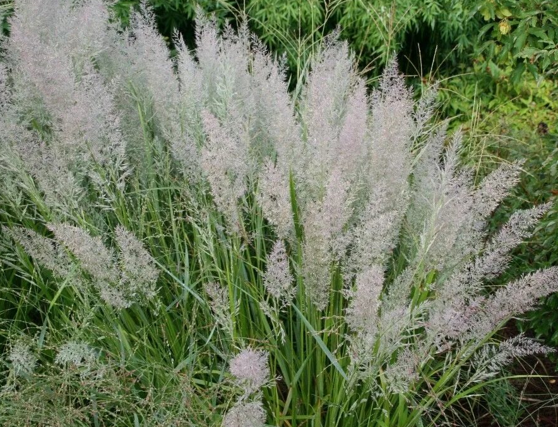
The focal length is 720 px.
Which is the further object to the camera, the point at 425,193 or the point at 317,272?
the point at 425,193

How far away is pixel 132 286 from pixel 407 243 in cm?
103

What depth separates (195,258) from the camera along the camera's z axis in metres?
2.87

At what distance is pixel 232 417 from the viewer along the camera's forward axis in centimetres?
194

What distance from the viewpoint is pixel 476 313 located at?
2.29 meters

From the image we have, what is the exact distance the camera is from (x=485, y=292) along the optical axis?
348cm

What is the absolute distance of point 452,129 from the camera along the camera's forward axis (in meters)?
8.71

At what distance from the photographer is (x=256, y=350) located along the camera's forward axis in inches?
92.4

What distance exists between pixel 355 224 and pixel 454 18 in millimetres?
6478

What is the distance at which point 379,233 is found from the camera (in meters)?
2.10

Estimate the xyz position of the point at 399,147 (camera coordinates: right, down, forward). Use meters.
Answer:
(0.42, -0.23, 2.53)

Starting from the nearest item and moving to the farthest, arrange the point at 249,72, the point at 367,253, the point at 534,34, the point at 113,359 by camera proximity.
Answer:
the point at 367,253 < the point at 113,359 < the point at 534,34 < the point at 249,72

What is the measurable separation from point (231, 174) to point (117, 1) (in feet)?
4.91

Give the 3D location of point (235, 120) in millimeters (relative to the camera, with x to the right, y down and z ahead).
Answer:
(-159, -343, 2663)

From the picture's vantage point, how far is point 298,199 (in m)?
2.57

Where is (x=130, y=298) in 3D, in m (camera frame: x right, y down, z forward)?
(-0.54, 0.31, 2.61)

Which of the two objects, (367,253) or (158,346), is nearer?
(367,253)

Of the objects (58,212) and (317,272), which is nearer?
(317,272)

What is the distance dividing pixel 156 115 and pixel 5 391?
51.7 inches

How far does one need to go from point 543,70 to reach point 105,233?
209 cm

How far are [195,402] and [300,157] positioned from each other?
2.98 ft

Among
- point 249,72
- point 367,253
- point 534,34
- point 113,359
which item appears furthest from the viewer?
point 249,72

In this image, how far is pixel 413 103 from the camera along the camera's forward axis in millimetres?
2855
